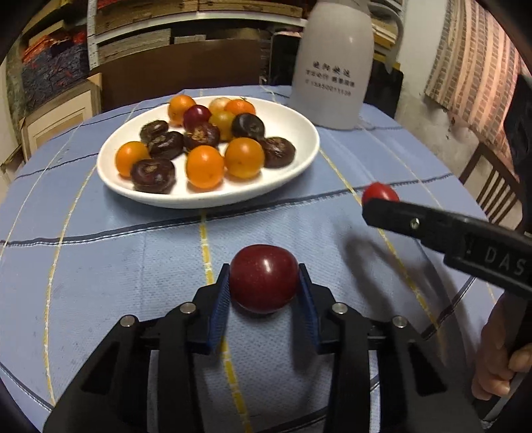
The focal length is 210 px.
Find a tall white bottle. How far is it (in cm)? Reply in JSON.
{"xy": [332, 67], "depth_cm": 24.1}
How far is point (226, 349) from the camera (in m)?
0.101
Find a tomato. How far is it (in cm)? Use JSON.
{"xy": [379, 192], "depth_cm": 11.8}
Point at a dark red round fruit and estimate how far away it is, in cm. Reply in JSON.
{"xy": [263, 279], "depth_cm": 9.8}
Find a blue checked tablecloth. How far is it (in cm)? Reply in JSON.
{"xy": [100, 266], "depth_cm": 12.1}
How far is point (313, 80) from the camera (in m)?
0.272
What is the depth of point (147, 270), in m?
0.127
